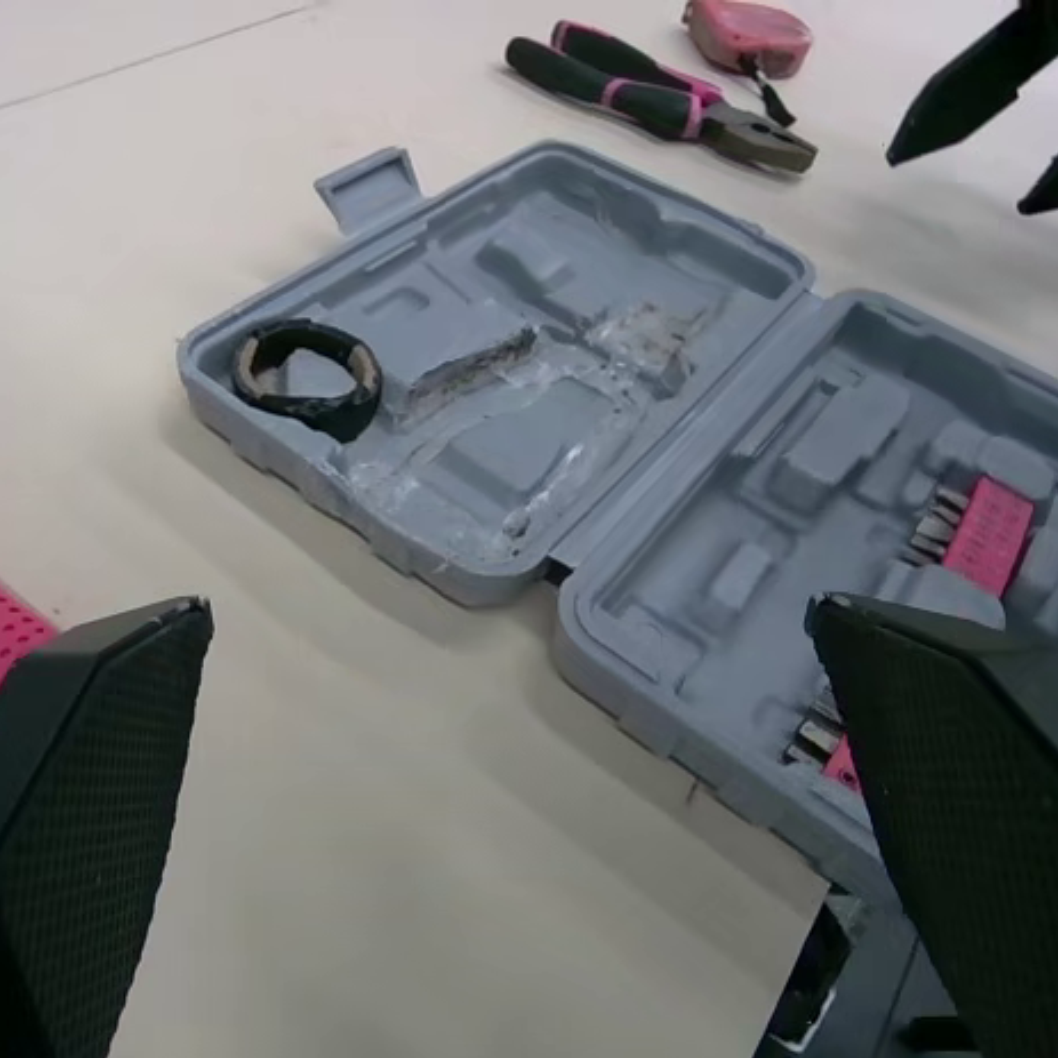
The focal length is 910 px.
- Pushing it away from the image centre, which direction does the black tape roll go: right or left?
- Left
- In a horizontally flipped, selfie-style version of this photo, is the black tape roll on the left or right?
- Right
